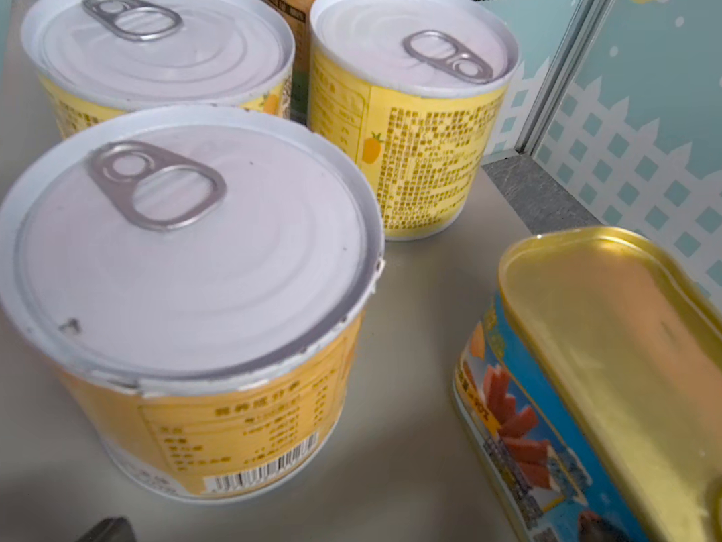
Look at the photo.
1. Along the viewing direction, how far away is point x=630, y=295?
11.5 cm
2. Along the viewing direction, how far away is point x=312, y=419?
10.4 cm
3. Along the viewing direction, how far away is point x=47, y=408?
12.3 cm
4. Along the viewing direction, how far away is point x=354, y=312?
8.5 cm
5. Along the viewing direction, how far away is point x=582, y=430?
9.1 cm
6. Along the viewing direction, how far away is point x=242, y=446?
9.2 cm
